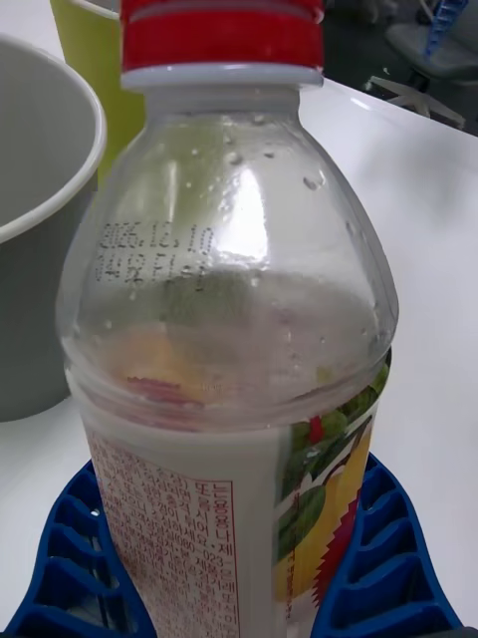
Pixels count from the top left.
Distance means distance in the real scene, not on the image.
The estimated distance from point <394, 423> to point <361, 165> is 44.1 centimeters.
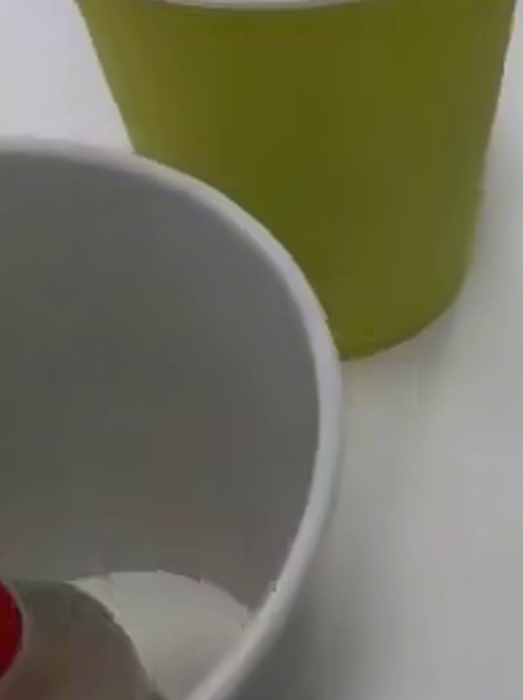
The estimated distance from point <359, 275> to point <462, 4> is 14.4 centimeters.
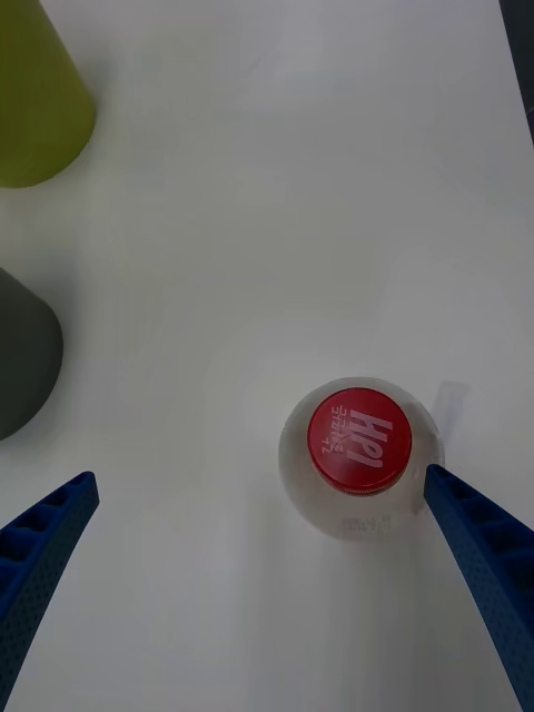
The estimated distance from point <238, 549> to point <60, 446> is 18.1 centimeters.
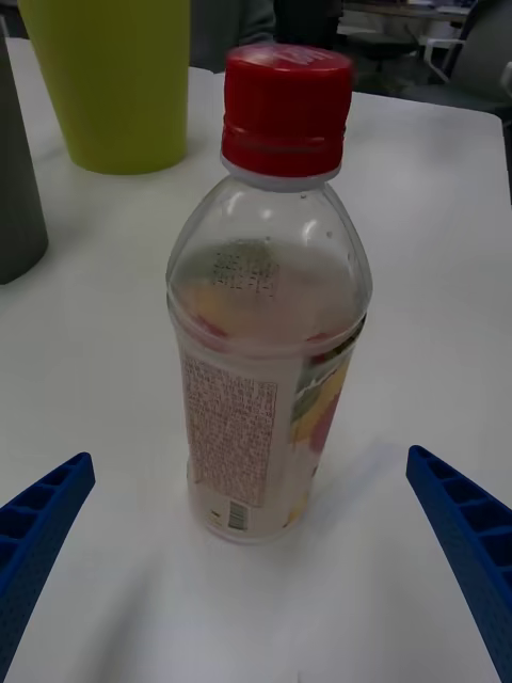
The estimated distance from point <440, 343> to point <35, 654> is 32.0 centimeters.
